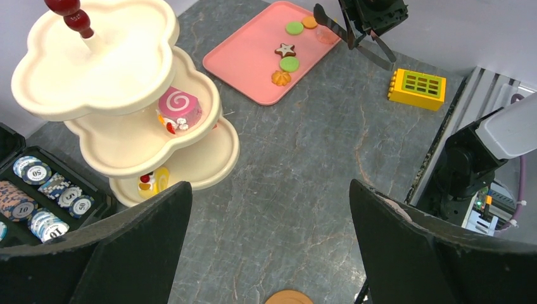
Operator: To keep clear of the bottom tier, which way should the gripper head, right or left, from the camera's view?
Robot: right
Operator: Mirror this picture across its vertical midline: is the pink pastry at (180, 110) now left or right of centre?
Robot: right
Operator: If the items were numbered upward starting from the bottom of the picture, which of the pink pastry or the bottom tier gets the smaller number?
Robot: the bottom tier
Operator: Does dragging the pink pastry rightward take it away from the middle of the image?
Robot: no
